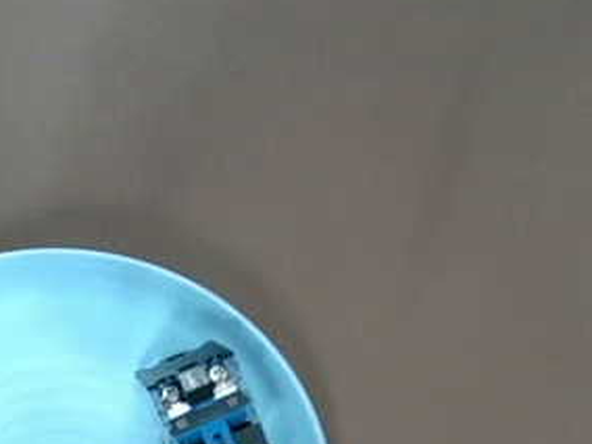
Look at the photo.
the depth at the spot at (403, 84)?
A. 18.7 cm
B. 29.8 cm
B. 29.8 cm
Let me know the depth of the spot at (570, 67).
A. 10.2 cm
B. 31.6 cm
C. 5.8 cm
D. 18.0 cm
B. 31.6 cm
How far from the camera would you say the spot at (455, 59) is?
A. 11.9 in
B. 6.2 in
A. 11.9 in
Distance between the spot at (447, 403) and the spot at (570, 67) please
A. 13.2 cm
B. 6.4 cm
A. 13.2 cm
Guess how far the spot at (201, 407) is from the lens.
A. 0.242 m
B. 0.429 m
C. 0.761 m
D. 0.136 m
A. 0.242 m
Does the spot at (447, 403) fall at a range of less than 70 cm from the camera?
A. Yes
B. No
A. Yes
